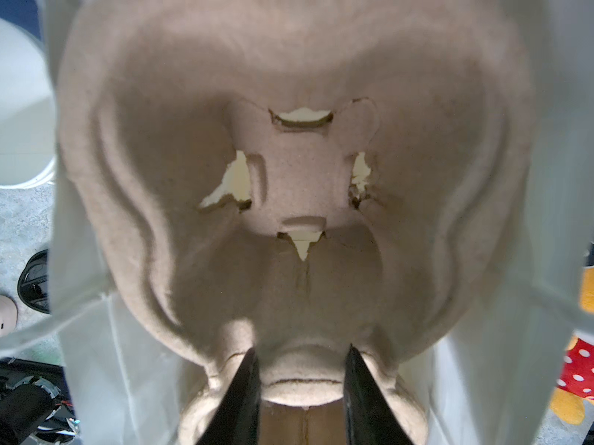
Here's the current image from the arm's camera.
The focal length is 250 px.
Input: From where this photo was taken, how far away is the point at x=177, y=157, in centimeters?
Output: about 6.8 centimeters
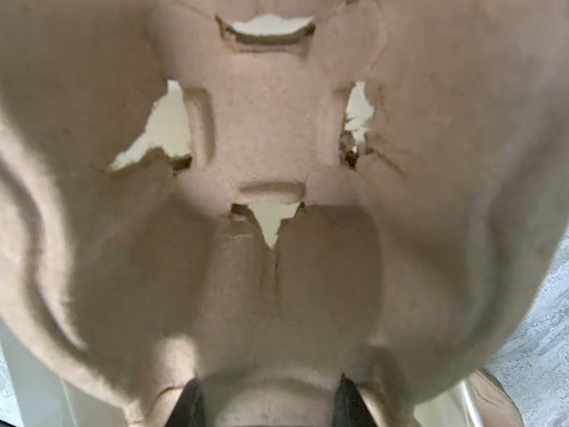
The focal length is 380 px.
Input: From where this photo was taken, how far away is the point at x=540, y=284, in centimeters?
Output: about 7.3 centimeters
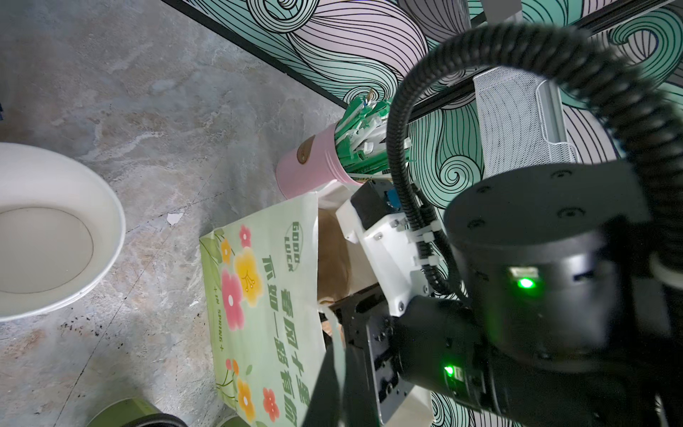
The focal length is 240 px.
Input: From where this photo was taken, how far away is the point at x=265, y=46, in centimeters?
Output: about 50.1 centimeters
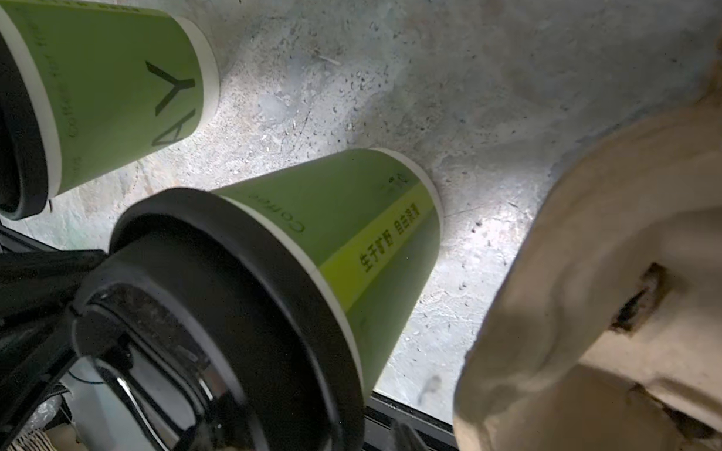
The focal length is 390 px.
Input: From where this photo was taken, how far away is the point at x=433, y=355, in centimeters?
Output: about 20.6 centimeters
